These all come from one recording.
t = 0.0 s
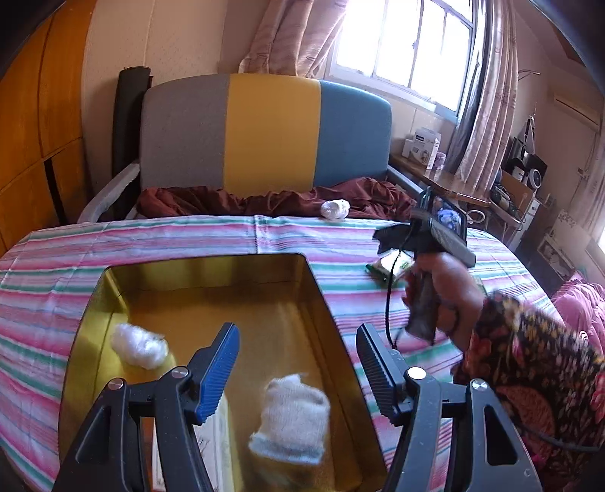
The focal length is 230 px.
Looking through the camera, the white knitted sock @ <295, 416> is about 15 cm away.
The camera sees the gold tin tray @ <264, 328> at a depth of 26 cm.
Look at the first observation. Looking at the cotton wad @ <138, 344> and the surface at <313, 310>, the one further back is the surface at <313, 310>.
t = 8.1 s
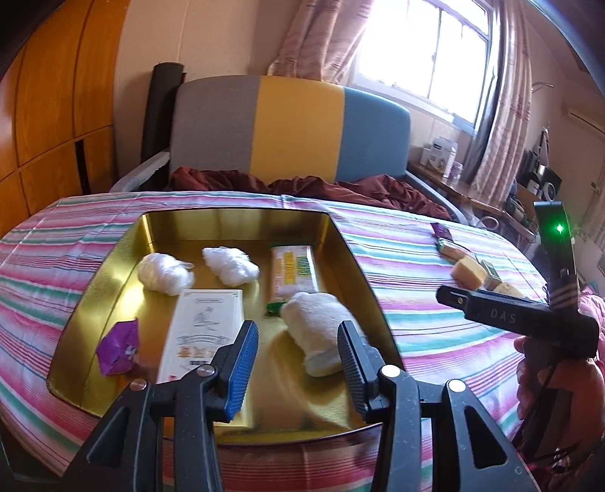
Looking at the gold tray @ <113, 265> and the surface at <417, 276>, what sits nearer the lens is the gold tray @ <113, 265>.
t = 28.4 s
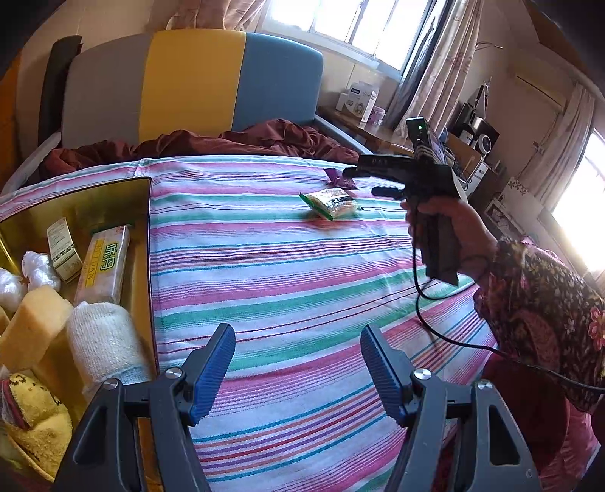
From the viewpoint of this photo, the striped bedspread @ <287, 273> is 24 cm away.
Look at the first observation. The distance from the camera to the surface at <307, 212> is 49 cm.
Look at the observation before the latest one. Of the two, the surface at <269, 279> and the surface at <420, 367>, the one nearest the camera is the surface at <420, 367>.
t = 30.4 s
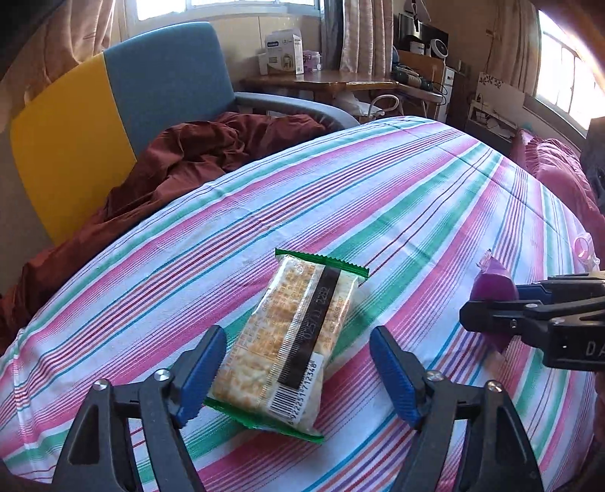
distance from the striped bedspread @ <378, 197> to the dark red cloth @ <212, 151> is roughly 31 cm
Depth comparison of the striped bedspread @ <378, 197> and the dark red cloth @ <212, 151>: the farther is the dark red cloth.
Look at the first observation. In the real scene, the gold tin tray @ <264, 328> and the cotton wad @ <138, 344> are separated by 15 cm, point to point.
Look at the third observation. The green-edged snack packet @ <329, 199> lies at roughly 33 cm from the camera.
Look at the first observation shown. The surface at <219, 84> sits 67 cm from the camera.
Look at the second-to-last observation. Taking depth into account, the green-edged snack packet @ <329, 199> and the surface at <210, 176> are 19 cm apart.
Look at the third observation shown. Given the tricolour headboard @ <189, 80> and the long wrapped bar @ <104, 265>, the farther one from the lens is the tricolour headboard.
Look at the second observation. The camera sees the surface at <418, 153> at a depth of 126 cm.
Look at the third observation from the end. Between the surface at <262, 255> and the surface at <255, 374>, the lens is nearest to the surface at <255, 374>.
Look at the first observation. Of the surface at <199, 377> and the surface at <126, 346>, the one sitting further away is the surface at <126, 346>.
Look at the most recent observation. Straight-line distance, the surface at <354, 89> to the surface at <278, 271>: 81 cm.
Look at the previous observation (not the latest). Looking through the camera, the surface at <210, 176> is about 33 cm away.
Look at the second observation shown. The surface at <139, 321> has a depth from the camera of 20 cm.
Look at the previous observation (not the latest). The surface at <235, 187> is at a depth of 33 cm.
